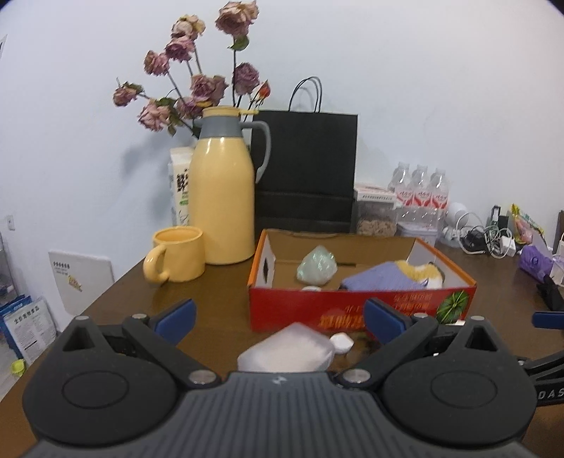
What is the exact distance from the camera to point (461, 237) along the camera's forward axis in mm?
703

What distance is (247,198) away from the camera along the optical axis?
523mm

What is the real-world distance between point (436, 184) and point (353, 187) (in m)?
0.305

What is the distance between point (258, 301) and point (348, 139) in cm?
44.6

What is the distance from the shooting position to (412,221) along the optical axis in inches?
27.18

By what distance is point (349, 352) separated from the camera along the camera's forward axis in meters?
0.291

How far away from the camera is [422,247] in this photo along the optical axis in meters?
0.485

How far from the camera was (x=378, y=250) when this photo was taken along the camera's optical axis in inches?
20.79

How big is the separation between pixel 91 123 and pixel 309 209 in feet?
2.689

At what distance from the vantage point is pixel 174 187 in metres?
0.570

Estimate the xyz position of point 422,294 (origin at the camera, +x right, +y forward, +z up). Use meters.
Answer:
(0.185, 0.304, -0.077)

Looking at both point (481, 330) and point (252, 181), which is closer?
point (481, 330)

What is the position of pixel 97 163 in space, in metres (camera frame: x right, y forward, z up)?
(-0.651, 0.744, 0.253)

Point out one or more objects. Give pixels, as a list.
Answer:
- red box (360, 310)

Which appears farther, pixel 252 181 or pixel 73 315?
pixel 73 315

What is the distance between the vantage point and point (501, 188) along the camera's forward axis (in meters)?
0.681

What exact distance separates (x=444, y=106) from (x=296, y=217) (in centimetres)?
58.5
